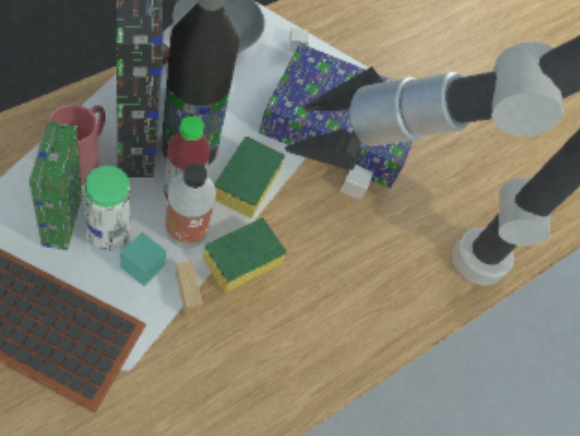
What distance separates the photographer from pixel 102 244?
960mm

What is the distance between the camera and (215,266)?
97.3 cm

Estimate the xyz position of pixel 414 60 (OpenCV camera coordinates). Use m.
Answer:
(0.214, -0.275, 1.287)

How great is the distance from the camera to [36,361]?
0.867 metres

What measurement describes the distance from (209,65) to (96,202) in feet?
0.719

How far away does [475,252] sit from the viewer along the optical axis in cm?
105.7

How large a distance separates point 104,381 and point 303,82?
0.545 meters

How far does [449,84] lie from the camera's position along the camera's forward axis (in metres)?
0.755

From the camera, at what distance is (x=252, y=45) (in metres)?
1.183

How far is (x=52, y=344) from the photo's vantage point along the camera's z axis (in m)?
0.885

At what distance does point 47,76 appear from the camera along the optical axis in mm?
1526

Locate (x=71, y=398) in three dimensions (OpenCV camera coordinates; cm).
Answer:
(-26.7, 22.1, 85.9)
